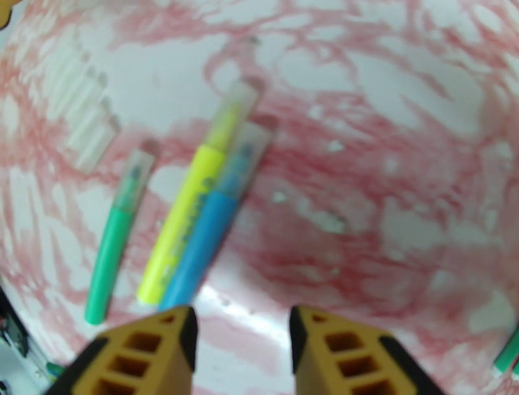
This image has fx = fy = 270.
### Taking the green pen at (135,176) as the reference point, is the translucent pen cap at (253,139) to the right or to the left in the picture?
right

### For a robot that picked up the green pen at (135,176), which way would it carry it to reach the blue pen at (222,203), left or right in the frame?
right

### Image-space vertical direction of the yellow pen at (240,101) relative to the blue pen at (222,203): up or down?
up

### If the robot picked up the yellow pen at (240,101), which horizontal direction would it need to carry it to reach the green pen at (135,176)?
left

### From the green pen at (135,176), which vertical direction in the image leads to the yellow pen at (240,101)? Say up or down.
up

### Down or up in the picture: which way must the blue pen at (222,203) go to end up at the translucent pen cap at (253,139)?
up

### Does the translucent pen cap at (253,139) span more than 0.035 metres in width? (Y/N)
N.

